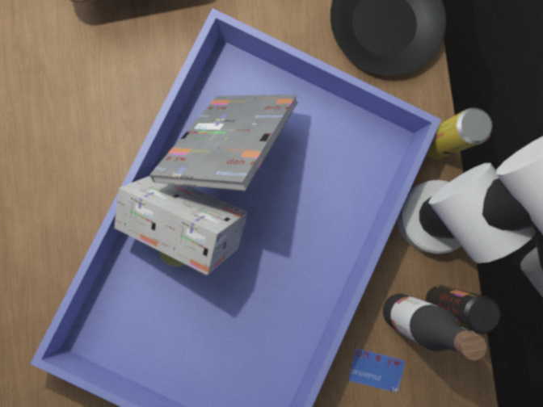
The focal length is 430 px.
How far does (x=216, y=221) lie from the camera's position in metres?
0.589

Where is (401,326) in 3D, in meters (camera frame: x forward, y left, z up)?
(0.652, -0.195, -0.184)

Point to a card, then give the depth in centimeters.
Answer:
[376,370], 72.8 centimeters

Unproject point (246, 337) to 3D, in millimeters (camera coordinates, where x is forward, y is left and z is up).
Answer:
(713, 42, -222)

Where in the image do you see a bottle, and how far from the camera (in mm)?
(431, 326), 576 mm

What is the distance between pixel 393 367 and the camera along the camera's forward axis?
730 mm

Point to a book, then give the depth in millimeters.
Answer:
(226, 142), 609 millimeters

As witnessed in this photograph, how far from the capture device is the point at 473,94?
4.104 ft

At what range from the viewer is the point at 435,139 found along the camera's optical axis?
2.306ft

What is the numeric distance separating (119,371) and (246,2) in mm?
661

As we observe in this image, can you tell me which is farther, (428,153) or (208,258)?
(428,153)

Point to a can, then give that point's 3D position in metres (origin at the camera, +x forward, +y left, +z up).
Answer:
[467,308], at (0.613, -0.274, -0.146)

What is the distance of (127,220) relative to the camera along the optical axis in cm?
61.6

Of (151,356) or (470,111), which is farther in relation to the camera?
(151,356)

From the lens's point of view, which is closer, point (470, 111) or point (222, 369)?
point (470, 111)

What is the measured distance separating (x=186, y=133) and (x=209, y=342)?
13.44 inches

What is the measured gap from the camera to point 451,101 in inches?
30.39

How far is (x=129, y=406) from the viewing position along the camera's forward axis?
2.044 feet

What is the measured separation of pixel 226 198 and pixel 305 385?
0.326m

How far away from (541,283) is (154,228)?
0.570 meters

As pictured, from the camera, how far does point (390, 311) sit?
2.297 feet
